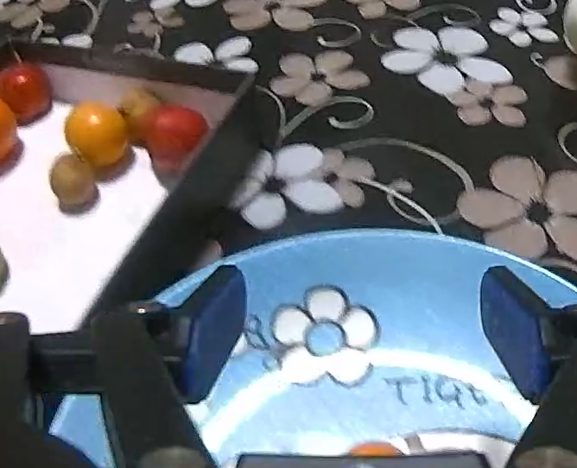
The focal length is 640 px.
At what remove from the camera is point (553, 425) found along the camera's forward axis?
0.066 meters

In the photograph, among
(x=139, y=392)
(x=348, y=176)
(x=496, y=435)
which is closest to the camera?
(x=139, y=392)

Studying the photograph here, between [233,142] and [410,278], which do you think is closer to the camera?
[410,278]

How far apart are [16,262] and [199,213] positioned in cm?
9.6

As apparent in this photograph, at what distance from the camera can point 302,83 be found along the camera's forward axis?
1.184ft

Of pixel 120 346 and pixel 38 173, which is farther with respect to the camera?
pixel 38 173

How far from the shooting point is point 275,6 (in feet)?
1.394

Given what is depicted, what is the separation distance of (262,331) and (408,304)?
0.055 metres

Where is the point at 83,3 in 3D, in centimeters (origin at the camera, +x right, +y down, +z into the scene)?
(-16.5, -17.4, 46.2)

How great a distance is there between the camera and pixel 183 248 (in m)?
0.271

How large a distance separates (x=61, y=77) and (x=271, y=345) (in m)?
0.218

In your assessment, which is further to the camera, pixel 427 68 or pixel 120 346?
pixel 427 68

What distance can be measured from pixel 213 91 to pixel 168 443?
0.880 feet

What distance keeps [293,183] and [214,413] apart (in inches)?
4.88

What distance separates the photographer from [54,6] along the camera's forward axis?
0.466m

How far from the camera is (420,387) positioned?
0.225 meters

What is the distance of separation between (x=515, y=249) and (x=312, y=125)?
0.416 feet

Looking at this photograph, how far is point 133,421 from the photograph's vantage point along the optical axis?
69 millimetres

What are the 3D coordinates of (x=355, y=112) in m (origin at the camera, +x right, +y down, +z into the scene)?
(0.036, -0.065, 0.337)

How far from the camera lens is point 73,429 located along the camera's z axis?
189 millimetres

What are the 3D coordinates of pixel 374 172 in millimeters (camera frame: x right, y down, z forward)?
(41, -30, 306)

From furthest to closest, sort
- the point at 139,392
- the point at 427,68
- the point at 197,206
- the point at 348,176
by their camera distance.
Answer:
the point at 427,68 > the point at 348,176 > the point at 197,206 > the point at 139,392

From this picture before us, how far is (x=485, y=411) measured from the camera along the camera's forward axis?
0.215 metres
